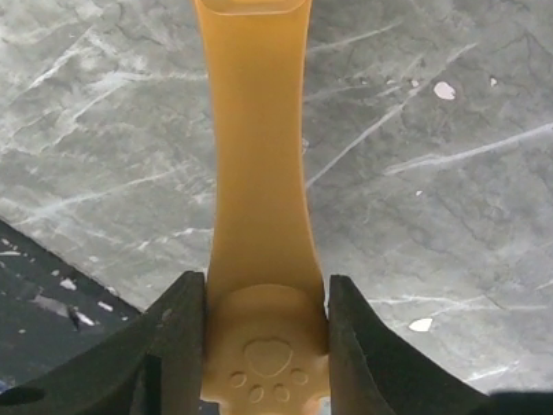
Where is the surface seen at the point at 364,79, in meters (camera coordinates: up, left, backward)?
(0.038, -0.026, -0.178)

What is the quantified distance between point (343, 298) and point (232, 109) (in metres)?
0.046

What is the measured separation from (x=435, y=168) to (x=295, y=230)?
83 millimetres

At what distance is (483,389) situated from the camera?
0.281 metres

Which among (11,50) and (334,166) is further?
(334,166)

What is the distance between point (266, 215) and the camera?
0.441ft

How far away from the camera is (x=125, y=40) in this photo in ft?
0.537

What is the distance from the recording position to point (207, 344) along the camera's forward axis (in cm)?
13.9

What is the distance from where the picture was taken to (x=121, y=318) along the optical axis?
225 millimetres

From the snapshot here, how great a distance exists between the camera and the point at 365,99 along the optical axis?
0.182m

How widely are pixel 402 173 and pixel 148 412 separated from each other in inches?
5.33

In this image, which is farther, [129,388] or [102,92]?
[102,92]

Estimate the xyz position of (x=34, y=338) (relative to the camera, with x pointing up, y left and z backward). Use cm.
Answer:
(-5.0, 9.1, -22.6)

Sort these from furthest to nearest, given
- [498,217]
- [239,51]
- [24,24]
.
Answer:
[498,217] → [24,24] → [239,51]

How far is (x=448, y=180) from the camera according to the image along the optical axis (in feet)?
0.671

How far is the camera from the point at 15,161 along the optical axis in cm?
18.2

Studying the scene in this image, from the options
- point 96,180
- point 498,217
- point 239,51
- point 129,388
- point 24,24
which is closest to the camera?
point 129,388

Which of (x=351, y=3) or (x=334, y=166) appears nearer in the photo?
(x=351, y=3)

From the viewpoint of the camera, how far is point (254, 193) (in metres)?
0.133

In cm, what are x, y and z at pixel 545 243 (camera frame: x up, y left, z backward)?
(-1.4, -10.4, -22.7)

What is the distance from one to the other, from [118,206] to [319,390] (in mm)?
93

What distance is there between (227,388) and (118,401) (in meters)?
0.070

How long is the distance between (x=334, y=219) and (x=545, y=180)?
7.7 cm
